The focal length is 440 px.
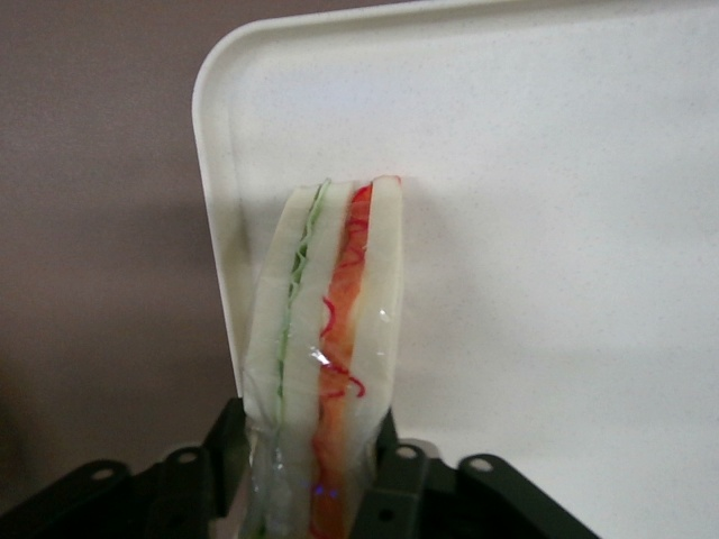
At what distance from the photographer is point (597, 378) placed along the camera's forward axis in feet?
0.633

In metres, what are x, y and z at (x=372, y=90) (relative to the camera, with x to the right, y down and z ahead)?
(0.004, -0.074, 0.174)

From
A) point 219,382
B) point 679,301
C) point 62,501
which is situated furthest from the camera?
point 219,382

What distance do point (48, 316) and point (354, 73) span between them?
0.199 m

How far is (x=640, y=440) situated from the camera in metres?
0.198

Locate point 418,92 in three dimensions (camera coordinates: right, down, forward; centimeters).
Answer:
(2.2, -7.2, 17.2)

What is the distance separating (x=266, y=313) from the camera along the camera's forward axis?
138mm

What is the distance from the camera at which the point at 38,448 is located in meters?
0.254

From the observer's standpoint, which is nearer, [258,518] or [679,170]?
[258,518]

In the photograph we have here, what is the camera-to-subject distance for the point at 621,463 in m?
0.202

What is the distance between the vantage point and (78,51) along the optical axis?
0.189m

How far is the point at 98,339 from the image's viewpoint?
0.227 metres

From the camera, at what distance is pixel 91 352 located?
0.230m

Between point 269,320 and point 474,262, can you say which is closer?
point 269,320

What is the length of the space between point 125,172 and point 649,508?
0.962 feet

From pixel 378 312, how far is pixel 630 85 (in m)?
0.129

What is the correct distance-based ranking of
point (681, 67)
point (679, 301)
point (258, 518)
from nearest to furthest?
point (258, 518)
point (681, 67)
point (679, 301)

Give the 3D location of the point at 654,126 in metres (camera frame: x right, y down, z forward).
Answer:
(0.110, -0.056, 0.164)

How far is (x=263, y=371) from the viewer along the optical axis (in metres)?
0.130

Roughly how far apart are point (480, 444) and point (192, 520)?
161 mm

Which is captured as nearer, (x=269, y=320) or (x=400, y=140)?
(x=269, y=320)

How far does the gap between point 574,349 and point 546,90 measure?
0.109m

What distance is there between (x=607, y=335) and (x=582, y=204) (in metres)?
0.058
